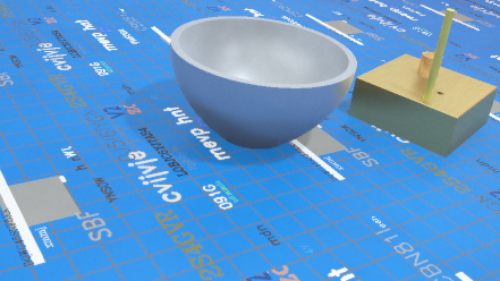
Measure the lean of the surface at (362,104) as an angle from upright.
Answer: around 0 deg
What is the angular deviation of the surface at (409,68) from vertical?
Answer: around 90 deg
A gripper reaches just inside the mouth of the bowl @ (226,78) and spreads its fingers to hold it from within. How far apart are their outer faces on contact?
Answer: around 10.2 centimeters
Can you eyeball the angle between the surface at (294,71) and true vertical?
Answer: around 29 deg
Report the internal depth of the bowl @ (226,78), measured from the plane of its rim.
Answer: around 5.3 centimeters
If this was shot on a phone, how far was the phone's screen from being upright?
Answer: around 29 deg
